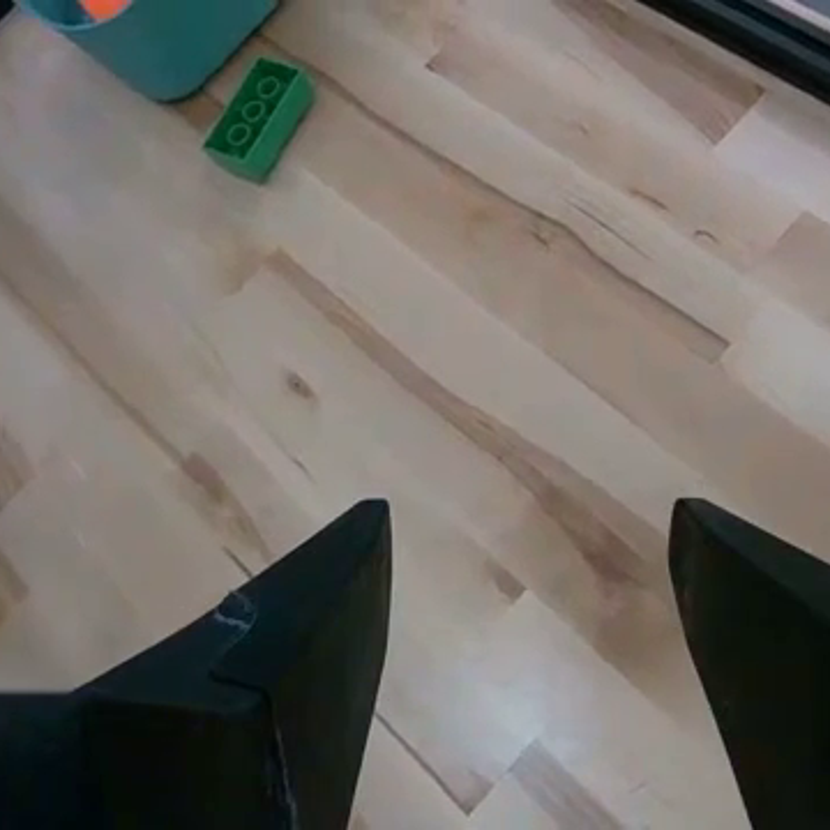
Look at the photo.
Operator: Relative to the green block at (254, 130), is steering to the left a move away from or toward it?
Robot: toward
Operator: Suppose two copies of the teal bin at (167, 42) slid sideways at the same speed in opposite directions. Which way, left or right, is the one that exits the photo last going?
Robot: right
